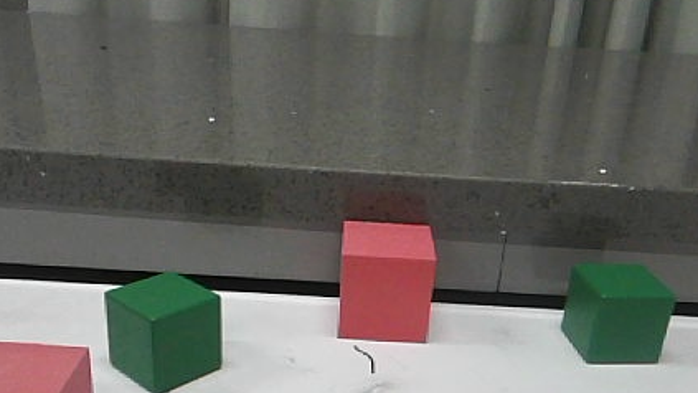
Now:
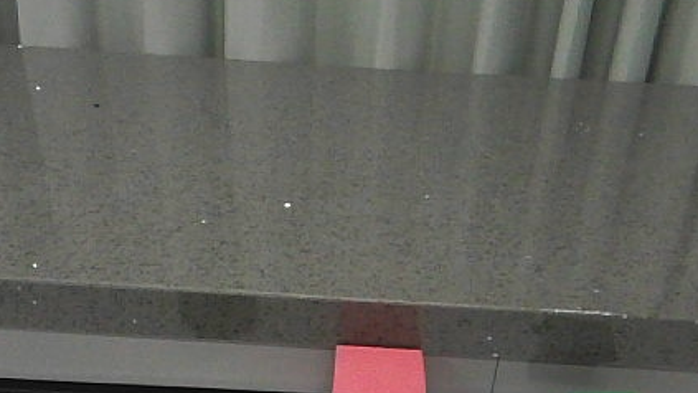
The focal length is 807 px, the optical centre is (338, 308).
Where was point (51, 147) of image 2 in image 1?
[59, 71]
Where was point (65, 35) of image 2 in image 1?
[72, 7]
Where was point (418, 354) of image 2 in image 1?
[426, 228]
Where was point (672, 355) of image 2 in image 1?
[679, 232]
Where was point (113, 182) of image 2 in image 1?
[120, 94]
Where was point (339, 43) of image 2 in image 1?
[340, 13]
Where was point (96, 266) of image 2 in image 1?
[105, 143]
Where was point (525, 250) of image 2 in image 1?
[531, 146]
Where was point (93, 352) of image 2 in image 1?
[99, 233]
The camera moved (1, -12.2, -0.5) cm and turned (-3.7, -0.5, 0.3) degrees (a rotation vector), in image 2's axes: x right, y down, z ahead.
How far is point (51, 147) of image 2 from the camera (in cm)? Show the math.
Same point in image 1: (59, 71)
Lens distortion: small
Without the rotation = (59, 71) rotated by (3.7, 0.5, -0.3) degrees = (60, 16)
Disparity in y = 16 - 147 = -131 px
Pixels from centre = 16 - 308 = -292 px
Depth = (focal length · move down - pixels from centre · move ahead) / disparity = (807 · (-12.2) - (-292) · (-0.5)) / (-131) = (-9845.4 - 146) / (-131) = -9991.4 / (-131) = 76.3 cm
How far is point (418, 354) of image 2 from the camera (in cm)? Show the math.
Same point in image 1: (426, 228)
Lens distortion: small
Without the rotation = (426, 228) rotated by (3.7, 0.5, -0.3) degrees = (433, 174)
Disparity in y = 174 - 354 = -180 px
Pixels from centre = 174 - 308 = -134 px
Depth = (focal length · move down - pixels from centre · move ahead) / disparity = (807 · (-12.2) - (-134) · (-0.5)) / (-180) = (-9845.4 - 67) / (-180) = -9912.4 / (-180) = 55.1 cm
